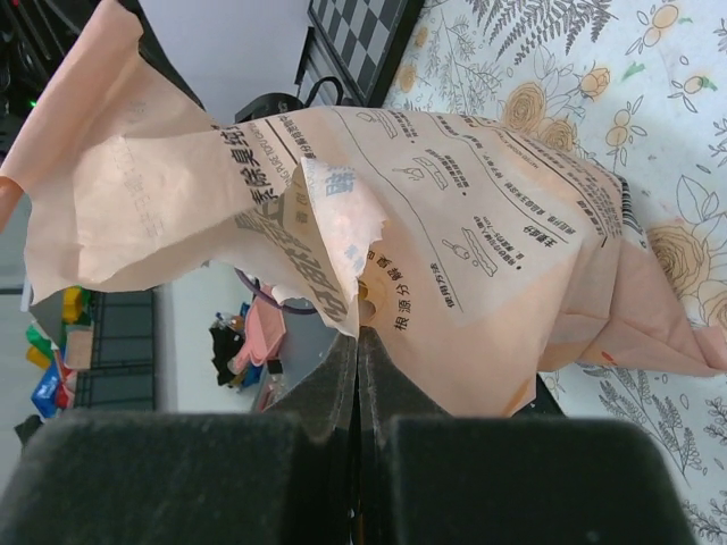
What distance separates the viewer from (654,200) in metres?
0.233

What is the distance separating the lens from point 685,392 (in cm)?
21.8

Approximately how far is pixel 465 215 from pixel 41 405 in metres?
2.600

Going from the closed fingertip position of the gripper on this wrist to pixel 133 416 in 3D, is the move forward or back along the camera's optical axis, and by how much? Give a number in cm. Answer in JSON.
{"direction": "back", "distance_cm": 11.4}

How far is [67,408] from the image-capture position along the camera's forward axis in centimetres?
210.9

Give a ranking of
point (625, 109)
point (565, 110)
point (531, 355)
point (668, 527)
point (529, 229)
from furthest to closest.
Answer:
point (565, 110), point (625, 109), point (529, 229), point (531, 355), point (668, 527)

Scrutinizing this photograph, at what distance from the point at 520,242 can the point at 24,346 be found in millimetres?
3011

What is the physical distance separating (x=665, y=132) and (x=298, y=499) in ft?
0.872

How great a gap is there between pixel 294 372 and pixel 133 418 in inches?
29.77

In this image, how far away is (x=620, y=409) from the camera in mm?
248

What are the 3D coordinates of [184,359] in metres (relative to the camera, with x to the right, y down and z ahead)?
(-0.970, 0.443, 2.404)

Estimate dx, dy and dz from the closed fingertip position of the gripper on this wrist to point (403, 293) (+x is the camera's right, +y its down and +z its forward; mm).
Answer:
(15, -14, 4)

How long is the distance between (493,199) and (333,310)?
0.088 metres

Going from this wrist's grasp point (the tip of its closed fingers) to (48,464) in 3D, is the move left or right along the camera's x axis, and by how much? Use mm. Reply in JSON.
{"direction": "left", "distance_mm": 22}

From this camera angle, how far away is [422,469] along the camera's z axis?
0.032m

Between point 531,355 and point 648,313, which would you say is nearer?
point 531,355

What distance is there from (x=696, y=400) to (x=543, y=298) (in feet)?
0.386

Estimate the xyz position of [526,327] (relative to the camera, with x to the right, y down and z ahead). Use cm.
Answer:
(5.8, 1.8, 16.0)

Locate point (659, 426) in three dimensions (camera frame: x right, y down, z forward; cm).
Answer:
(15.3, 7.7, 22.9)

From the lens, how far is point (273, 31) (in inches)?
27.36

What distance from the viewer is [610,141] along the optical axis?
0.839ft

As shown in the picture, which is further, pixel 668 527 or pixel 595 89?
pixel 595 89

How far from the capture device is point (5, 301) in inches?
101.55

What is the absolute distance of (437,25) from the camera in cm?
40.9

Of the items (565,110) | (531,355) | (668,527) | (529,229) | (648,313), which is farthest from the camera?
(565,110)

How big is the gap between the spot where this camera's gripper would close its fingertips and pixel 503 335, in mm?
51

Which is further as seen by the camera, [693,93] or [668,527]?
[693,93]
